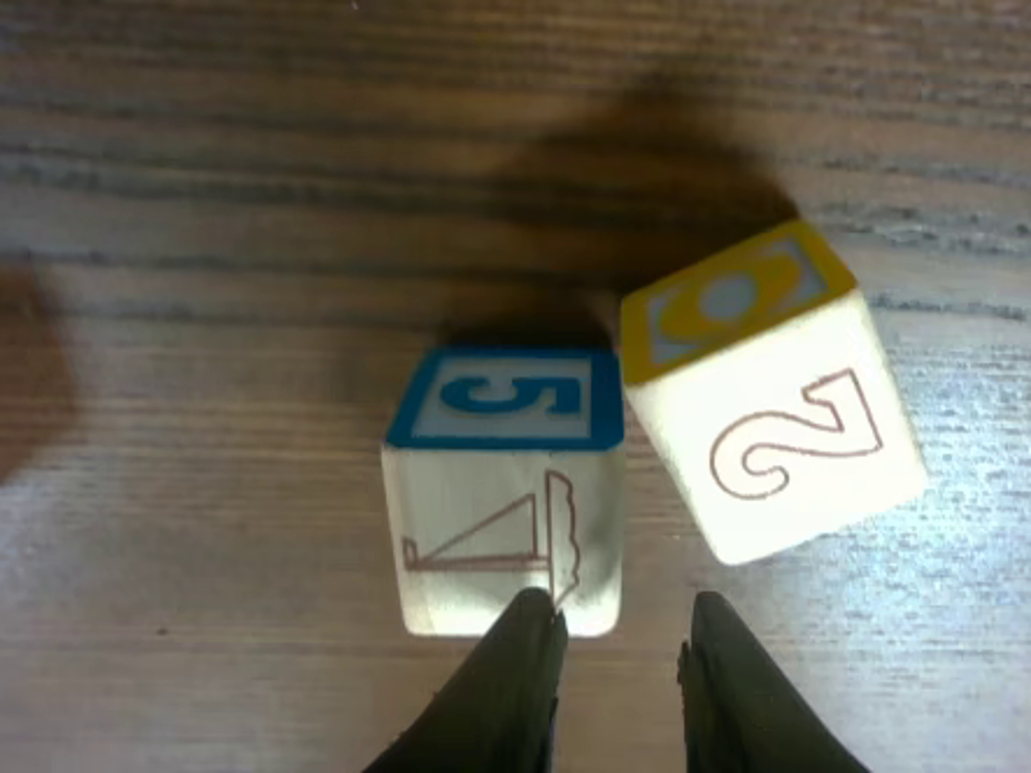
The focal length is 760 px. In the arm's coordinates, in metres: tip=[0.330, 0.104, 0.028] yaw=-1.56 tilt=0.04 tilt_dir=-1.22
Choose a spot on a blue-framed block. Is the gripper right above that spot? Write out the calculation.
Blue-framed block: pixel (496, 399)
Going straight down, the gripper lands at: (614, 597)
Offset right in the image ≈ -0.016 m
Offset up in the image ≈ 0.022 m
Image right, in the arm's axes = (cos(yaw), sin(yaw)) = (cos(-1.56), sin(-1.56)) = (0.011, -1.000)
Image up, in the arm's axes = (-sin(yaw), cos(yaw)) = (1.000, 0.011)
Move = offset right × image right + offset up × image up = -0.016 × (0.011, -1.000) + 0.022 × (1.000, 0.011) = (0.022, 0.016) m
Target = tip + move = (0.330, 0.104) + (0.022, 0.016) = (0.352, 0.120) m
Distance to move = √(0.022² + 0.016²) = 0.027 m
Lined up (within 0.02 m)? 0.027 ≥ 0.02, so no
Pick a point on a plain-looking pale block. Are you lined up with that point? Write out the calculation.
Plain-looking pale block: pixel (759, 389)
Going straight down, the gripper lands at: (614, 597)
Offset right in the image ≈ 0.017 m
Offset up in the image ≈ 0.030 m
Image right, in the arm's axes = (cos(yaw), sin(yaw)) = (cos(-1.56), sin(-1.56)) = (0.011, -1.000)
Image up, in the arm's axes = (-sin(yaw), cos(yaw)) = (1.000, 0.011)
Move = offset right × image right + offset up × image up = 0.017 × (0.011, -1.000) + 0.030 × (1.000, 0.011) = (0.030, -0.017) m
Target = tip + move = (0.330, 0.104) + (0.030, -0.017) = (0.360, 0.087) m
Distance to move = √(0.030² + (-0.017)²) = 0.034 m
Lined up (within 0.02 m)? 0.034 ≥ 0.02, so no
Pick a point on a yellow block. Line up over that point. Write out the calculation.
Yellow block: pixel (776, 275)
Going straight down, the gripper lands at: (614, 597)
Offset right in the image ≈ 0.021 m
Offset up in the image ≈ 0.040 m
Image right, in the arm's axes = (cos(yaw), sin(yaw)) = (cos(-1.56), sin(-1.56)) = (0.011, -1.000)
Image up, in the arm's axes = (-sin(yaw), cos(yaw)) = (1.000, 0.011)
Move = offset right × image right + offset up × image up = 0.021 × (0.011, -1.000) + 0.040 × (1.000, 0.011) = (0.040, -0.021) m
Target = tip + move = (0.330, 0.104) + (0.040, -0.021) = (0.370, 0.083) m
Distance to move = √(0.040² + (-0.021)²) = 0.045 m
Lined up before moving (within 0.02 m)? 0.045 ≥ 0.02, so no
